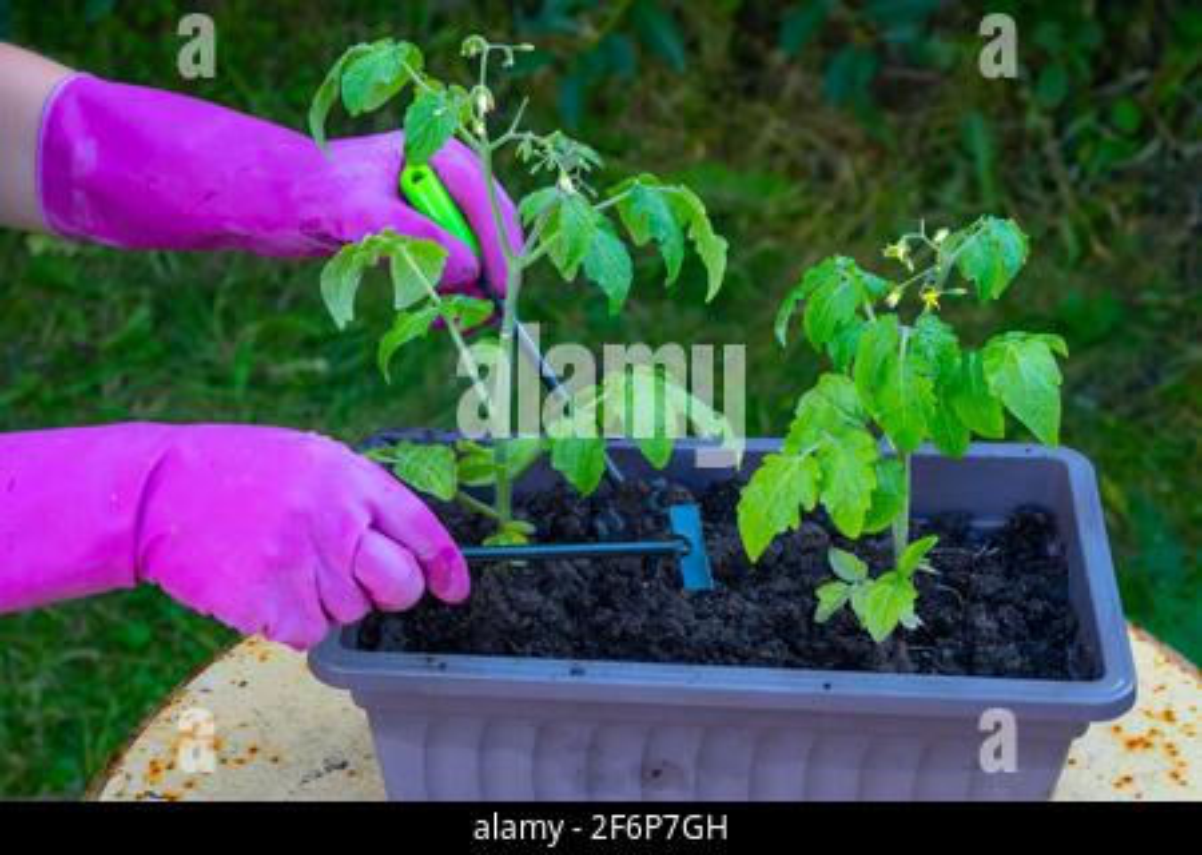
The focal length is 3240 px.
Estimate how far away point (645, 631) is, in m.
1.463
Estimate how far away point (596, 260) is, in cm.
144.5
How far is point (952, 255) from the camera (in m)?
1.446
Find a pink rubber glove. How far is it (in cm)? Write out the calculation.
Position in the image: (236, 183)
Endpoints: (38, 150), (519, 231)
Size in the image = sqrt((519 - 38)^2 + (231 - 150)^2) = 488 px
True size ≈ 25.0 cm
Depth = focal length * true size / size in the image = 3240 * 25.0 / 488 = 166.0 cm
